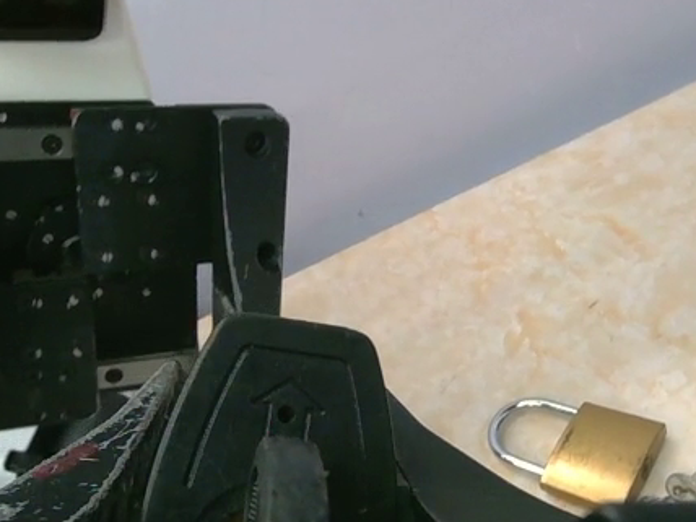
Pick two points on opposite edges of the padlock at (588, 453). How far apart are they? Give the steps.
True size ~ 10.5 cm
Edge pixels: (490, 426), (649, 470)
Size in the image = sqrt((649 - 490)**2 + (470 - 426)**2) = 165 px
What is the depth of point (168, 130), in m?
0.195
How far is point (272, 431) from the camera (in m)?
0.090
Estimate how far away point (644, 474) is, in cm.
40.3
